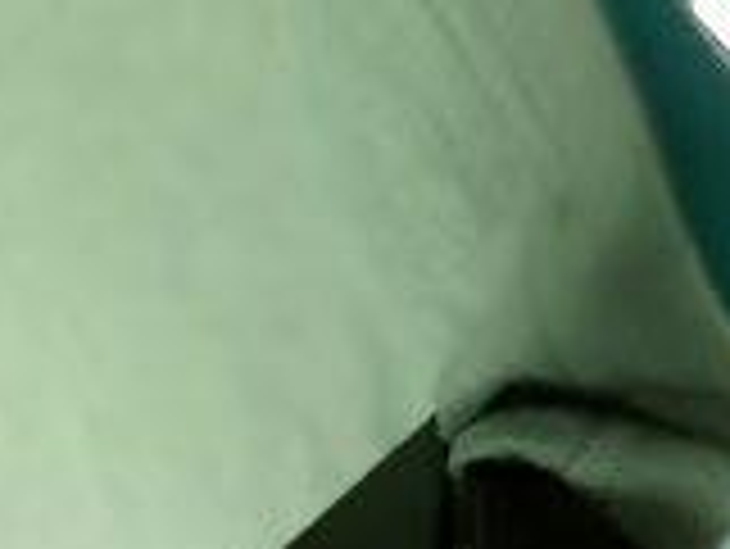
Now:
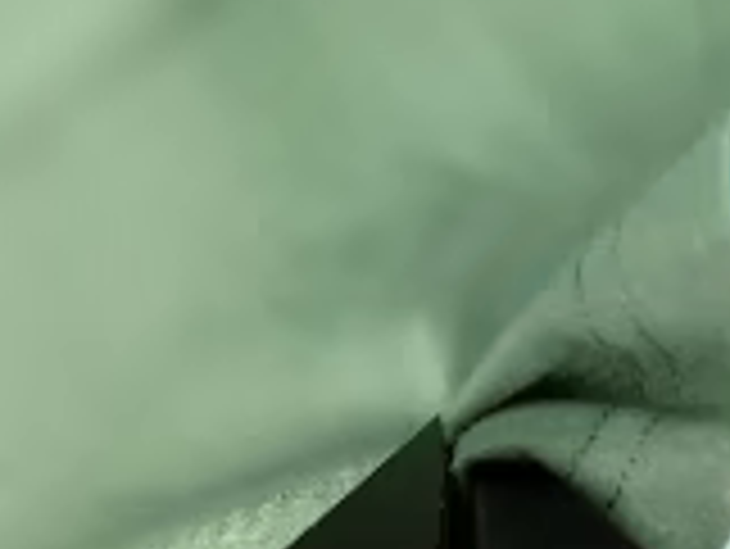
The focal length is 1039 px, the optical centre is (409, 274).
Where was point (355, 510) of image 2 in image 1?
on the gripper
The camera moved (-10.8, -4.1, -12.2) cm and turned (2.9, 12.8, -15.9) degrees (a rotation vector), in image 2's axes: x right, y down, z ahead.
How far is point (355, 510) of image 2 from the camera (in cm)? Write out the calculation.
In image 1: it moves with the camera, so can't triangulate
Depth ≈ 15.1 cm
